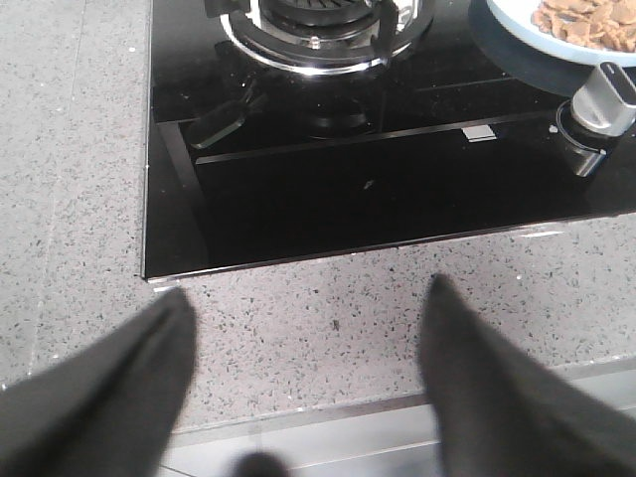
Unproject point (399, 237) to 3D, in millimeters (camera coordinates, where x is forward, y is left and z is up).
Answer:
(304, -51, -13)

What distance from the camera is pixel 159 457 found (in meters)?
0.098

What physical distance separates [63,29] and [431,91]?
31.6cm

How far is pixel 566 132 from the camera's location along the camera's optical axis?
1.130ft

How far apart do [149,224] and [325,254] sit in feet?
0.377

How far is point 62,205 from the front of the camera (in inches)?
12.77

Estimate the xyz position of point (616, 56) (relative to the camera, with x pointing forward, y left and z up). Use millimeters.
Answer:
(356, -216, 116)

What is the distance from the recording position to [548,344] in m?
0.269

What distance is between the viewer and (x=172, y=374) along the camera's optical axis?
0.327ft

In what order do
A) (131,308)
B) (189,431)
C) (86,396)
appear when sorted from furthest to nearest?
(131,308) > (189,431) > (86,396)

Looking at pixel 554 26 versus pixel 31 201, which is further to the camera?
pixel 554 26

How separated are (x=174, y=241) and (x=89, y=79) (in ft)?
0.570

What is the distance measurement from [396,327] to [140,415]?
204mm

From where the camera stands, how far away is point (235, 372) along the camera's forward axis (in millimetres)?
264

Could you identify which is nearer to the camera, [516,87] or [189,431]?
[189,431]

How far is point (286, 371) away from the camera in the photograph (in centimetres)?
26.3

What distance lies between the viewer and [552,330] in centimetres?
27.3

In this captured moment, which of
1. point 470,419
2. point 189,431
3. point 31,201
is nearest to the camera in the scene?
point 470,419

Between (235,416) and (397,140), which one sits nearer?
(235,416)

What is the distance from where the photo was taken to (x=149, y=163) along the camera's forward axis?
1.114 feet

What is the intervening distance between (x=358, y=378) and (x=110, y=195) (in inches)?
7.90

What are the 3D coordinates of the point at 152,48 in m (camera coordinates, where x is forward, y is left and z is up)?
(0.404, 0.137, 0.138)

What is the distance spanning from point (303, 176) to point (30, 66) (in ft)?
0.824
